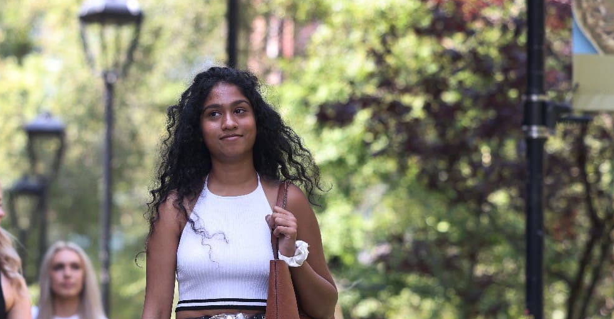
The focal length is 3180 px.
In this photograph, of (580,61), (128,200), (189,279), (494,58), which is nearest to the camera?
(189,279)

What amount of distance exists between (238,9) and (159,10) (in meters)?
34.8

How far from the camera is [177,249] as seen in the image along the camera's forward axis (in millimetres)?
9314

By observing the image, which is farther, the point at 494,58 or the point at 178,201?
the point at 494,58

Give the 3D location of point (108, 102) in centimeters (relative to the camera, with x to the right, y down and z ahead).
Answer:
(-222, -64, 3546)

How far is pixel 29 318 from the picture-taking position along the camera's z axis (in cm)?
1241

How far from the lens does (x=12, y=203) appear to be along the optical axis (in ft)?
150

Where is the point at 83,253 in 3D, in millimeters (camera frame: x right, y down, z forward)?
(-1224, 514, 17439)

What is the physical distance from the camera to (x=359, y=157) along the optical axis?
38596 mm

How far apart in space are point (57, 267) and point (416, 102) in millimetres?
18855

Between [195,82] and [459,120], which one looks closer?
[195,82]

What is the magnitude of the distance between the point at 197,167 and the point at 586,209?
20090 millimetres

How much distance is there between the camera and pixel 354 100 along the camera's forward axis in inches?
1086

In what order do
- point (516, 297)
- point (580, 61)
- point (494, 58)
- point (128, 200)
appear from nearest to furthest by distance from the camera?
point (580, 61) → point (494, 58) → point (516, 297) → point (128, 200)

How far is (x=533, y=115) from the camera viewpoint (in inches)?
669

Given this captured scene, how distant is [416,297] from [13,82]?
105 ft

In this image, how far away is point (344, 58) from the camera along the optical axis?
4109 cm

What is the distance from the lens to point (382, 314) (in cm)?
3899

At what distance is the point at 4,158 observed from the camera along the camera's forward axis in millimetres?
69173

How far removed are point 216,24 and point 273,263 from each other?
148 ft

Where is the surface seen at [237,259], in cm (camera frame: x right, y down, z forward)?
(-20, 29, 910)

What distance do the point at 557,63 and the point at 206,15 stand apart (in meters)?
27.7

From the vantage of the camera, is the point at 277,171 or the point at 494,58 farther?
the point at 494,58
